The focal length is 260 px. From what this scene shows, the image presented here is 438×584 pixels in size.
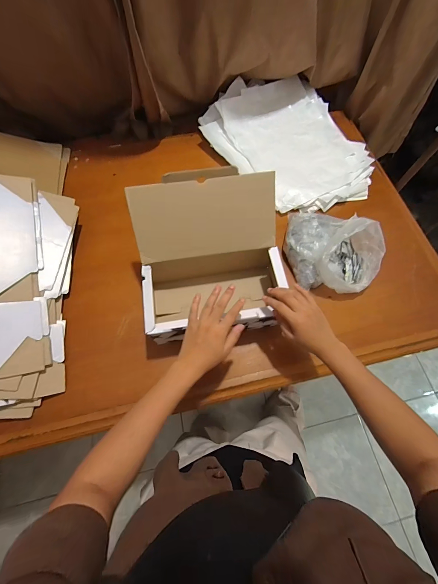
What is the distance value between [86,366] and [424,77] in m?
1.137

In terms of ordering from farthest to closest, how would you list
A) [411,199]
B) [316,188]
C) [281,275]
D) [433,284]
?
[411,199]
[316,188]
[433,284]
[281,275]

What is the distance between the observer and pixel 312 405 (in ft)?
3.710

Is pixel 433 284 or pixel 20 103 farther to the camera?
pixel 20 103

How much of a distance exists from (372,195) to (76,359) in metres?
0.853

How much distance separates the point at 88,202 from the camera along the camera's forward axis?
69.5 cm

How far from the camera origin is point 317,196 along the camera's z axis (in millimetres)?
678

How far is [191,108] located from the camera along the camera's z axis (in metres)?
0.815

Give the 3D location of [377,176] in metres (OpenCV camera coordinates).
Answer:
(0.448, -0.327, 0.724)

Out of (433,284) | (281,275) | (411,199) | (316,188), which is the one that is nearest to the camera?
(281,275)

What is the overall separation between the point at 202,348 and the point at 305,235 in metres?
0.358

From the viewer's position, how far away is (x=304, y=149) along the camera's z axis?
29.34 inches

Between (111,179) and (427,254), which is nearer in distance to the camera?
(427,254)

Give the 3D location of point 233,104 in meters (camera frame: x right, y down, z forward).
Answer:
(0.042, -0.544, 0.744)

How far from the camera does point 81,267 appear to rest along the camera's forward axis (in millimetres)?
625

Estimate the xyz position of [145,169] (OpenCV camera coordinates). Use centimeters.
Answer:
(-21.7, -36.1, 75.3)

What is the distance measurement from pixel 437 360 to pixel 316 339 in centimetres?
117.8

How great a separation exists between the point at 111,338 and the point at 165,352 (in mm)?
124

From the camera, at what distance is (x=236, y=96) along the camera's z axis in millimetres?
752

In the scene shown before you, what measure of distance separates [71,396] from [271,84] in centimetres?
99.6

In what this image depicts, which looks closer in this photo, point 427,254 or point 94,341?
point 94,341

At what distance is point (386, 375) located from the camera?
4.029 feet

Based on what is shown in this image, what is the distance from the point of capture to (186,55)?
0.653 metres
